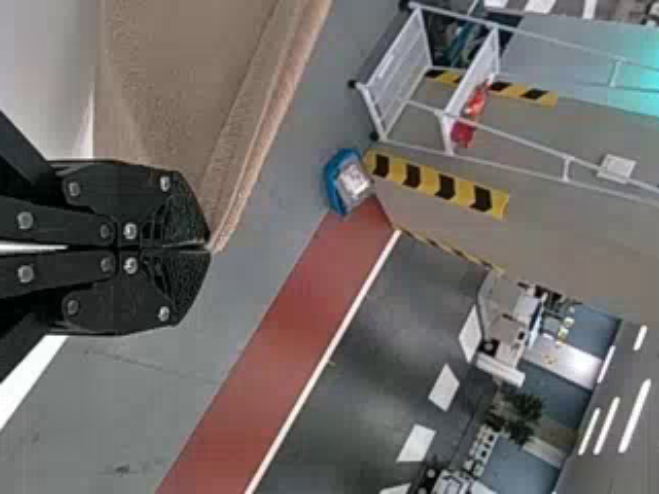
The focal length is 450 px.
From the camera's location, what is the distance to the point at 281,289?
88.89 inches

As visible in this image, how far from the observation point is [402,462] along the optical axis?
6206 millimetres

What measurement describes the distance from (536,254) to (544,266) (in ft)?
0.421

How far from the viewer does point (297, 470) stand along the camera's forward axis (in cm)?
329.6

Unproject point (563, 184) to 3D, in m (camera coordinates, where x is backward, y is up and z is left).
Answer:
(-1.944, 0.284, -1.054)

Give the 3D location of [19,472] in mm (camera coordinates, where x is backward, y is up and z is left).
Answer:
(-1433, -694, 950)

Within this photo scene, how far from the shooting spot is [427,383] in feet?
19.046

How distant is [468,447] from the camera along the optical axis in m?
11.602

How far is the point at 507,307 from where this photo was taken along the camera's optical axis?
675.0cm

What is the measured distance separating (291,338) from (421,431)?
482.8cm

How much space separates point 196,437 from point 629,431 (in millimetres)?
7567

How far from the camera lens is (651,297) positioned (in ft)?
6.493

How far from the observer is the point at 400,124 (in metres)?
2.380

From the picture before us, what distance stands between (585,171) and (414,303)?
240.5 cm

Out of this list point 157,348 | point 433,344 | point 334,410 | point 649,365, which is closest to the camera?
point 157,348

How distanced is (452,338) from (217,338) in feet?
15.245

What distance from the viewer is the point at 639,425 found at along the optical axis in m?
6.596

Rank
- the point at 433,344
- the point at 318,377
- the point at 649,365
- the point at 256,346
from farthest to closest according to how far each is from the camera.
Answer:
the point at 649,365, the point at 433,344, the point at 318,377, the point at 256,346

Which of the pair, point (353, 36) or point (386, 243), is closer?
point (353, 36)

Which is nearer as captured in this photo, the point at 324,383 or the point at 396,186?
the point at 396,186

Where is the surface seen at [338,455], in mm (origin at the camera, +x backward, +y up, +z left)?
(-3941, -1845, -85)

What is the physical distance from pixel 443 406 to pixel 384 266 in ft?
16.284
